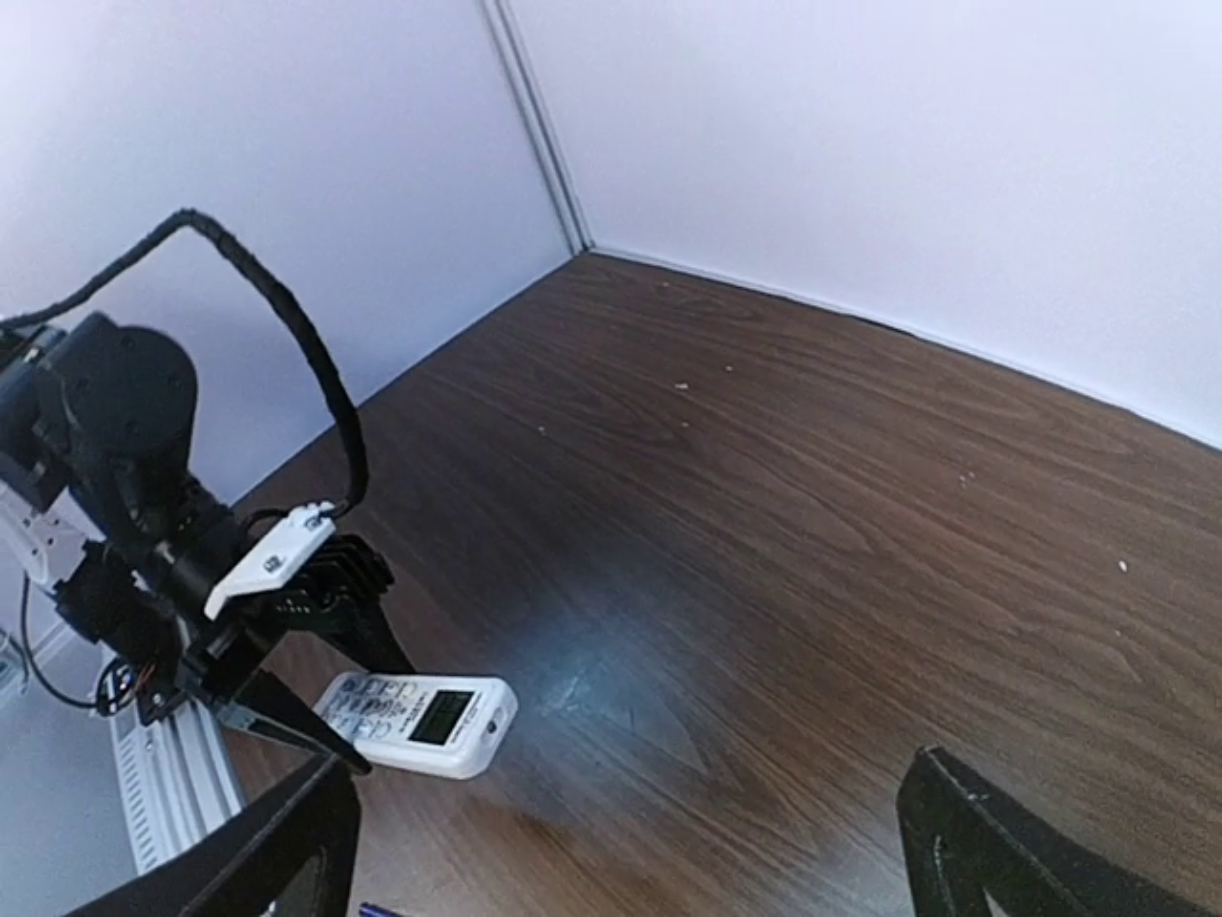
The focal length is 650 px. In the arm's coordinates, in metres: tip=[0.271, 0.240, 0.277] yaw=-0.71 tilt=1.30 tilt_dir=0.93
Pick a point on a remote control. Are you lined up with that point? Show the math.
Remote control: at (426, 725)
Spot straight below the gripper: below the image
Error right in the image ≈ -0.122 m
Error up in the image ≈ 0.085 m
Image right, in the arm's axes = (cos(yaw), sin(yaw)) = (cos(-0.71), sin(-0.71)) = (0.758, -0.652)
Image up, in the arm's axes = (-sin(yaw), cos(yaw)) = (0.652, 0.758)
Move = error right × image right + error up × image up = -0.122 × (0.758, -0.652) + 0.085 × (0.652, 0.758) = (-0.037, 0.144) m
Goal = tip + move = (0.271, 0.240) + (-0.037, 0.144) = (0.234, 0.384) m
Length of the move = √((-0.037)² + 0.144²) = 0.149 m
Lined up (within 0.02 m)? 0.149 ≥ 0.02, so no
